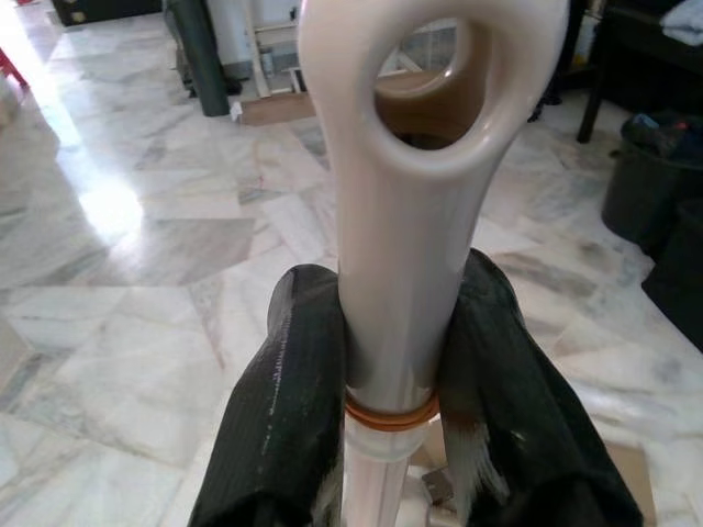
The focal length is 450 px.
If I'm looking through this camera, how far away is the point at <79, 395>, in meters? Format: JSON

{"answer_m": 1.005}

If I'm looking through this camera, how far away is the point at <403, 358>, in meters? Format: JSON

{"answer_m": 0.079}

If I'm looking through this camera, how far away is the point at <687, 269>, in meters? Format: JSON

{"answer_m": 0.997}

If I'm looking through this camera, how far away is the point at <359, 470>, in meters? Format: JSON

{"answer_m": 0.120}

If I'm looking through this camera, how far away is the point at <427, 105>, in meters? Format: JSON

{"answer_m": 0.066}

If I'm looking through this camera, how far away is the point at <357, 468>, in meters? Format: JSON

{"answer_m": 0.120}

